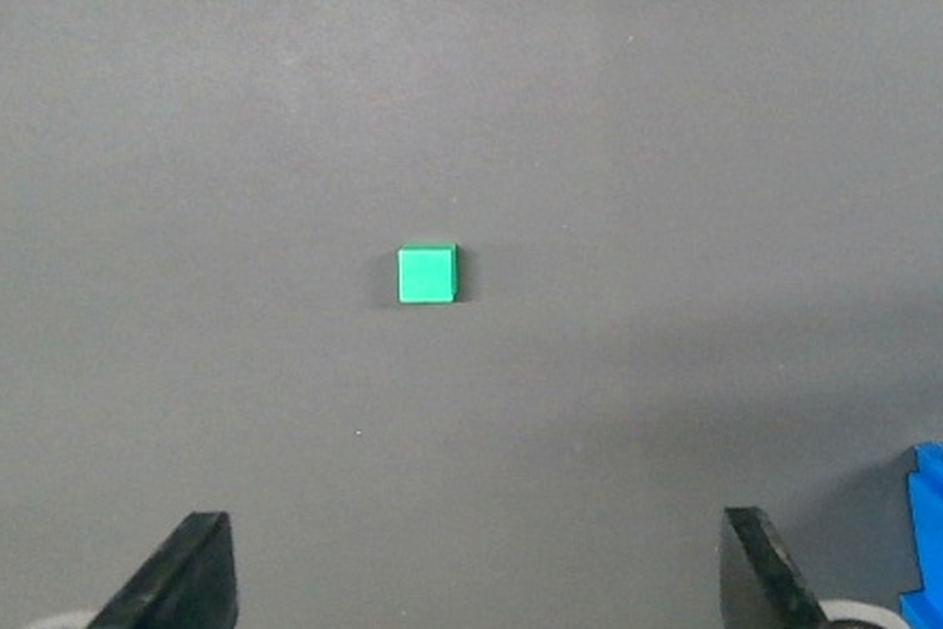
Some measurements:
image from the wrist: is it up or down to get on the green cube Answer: Up
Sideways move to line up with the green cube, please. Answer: Left by 2.4 inches
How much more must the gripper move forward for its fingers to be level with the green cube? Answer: Approx. 16.1 inches
